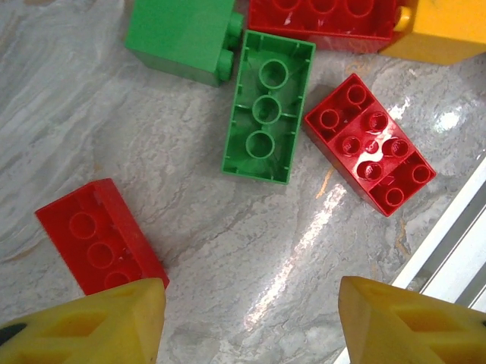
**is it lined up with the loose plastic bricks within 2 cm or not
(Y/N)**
N

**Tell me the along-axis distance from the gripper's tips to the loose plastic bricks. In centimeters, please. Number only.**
7.5

